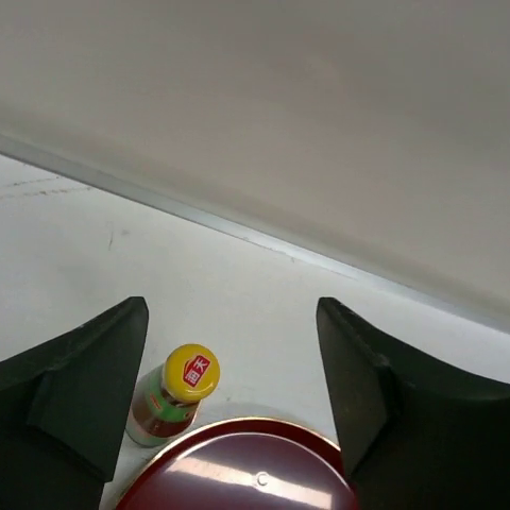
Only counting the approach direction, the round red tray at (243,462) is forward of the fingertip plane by 2.2 centimeters.
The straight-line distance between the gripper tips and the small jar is 11.5 centimeters.
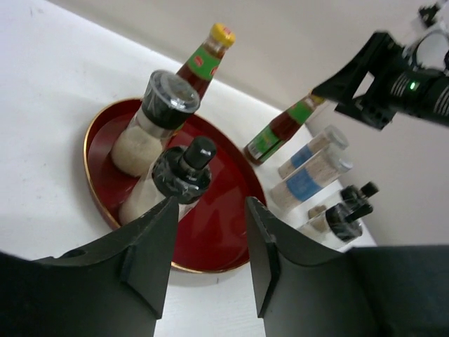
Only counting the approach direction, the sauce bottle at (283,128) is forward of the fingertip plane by 31.1 centimeters.
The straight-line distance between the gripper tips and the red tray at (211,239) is 24.3 centimeters.
